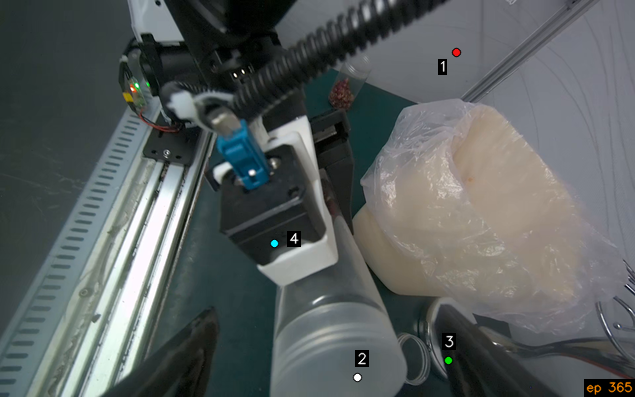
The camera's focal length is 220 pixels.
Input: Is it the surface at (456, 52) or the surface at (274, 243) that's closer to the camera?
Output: the surface at (274, 243)
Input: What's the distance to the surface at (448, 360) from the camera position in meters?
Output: 0.093m
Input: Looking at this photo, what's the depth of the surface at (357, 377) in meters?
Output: 0.085m
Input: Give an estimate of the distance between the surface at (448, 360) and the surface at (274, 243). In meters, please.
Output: 0.086m
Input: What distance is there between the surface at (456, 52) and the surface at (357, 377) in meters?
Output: 0.777m
